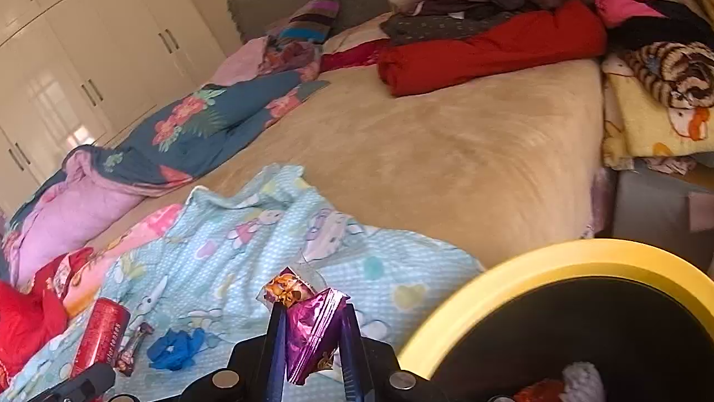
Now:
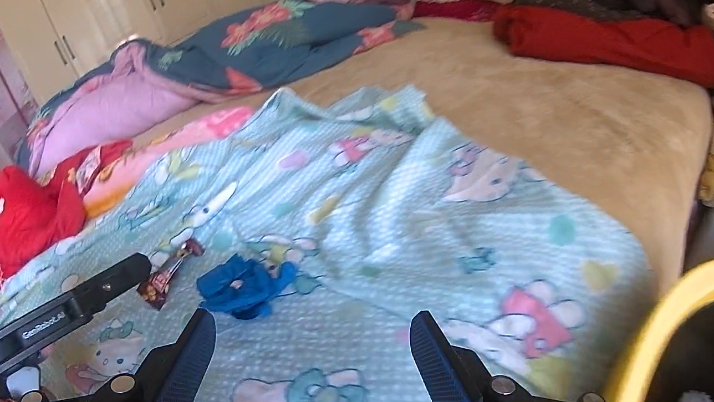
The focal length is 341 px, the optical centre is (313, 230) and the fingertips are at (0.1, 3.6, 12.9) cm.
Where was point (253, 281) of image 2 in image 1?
[178, 345]
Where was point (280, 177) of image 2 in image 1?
[198, 265]
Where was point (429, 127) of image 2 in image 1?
[295, 202]
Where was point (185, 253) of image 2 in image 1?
[140, 333]
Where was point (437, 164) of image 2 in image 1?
[298, 234]
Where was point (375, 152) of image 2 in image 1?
[259, 232]
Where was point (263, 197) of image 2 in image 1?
[187, 283]
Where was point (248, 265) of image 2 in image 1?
[177, 335]
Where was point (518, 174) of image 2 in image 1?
[346, 230]
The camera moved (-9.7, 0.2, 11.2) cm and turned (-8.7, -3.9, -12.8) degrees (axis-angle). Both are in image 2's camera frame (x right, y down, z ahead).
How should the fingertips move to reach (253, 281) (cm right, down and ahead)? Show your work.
In image 1: (178, 345)
Lens distortion: too large to triangulate
Estimated depth ≈ 24.3 cm
Right of the camera = (x - centre x) × depth / focal length = (253 - 313) × 24.3 / 341 = -4.3 cm
Down from the camera = (y - centre y) × depth / focal length = (281 - 230) × 24.3 / 341 = 3.6 cm
From the fingertips = (right, down, depth) - fingertips = (-4.3, 3.6, 24.3) - (0.1, 3.6, 12.9) = (-4.4, 0.0, 11.4) cm
Between the fingers? no
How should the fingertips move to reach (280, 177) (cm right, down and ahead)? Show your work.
In image 1: (198, 265)
Lens distortion: too large to triangulate
Estimated depth ≈ 37.0 cm
Right of the camera = (x - centre x) × depth / focal length = (280 - 313) × 37.0 / 341 = -3.6 cm
Down from the camera = (y - centre y) × depth / focal length = (177 - 230) × 37.0 / 341 = -5.8 cm
From the fingertips = (right, down, depth) - fingertips = (-3.6, -5.8, 37.0) - (0.1, 3.6, 12.9) = (-3.7, -9.4, 24.1) cm
Between the fingers? no
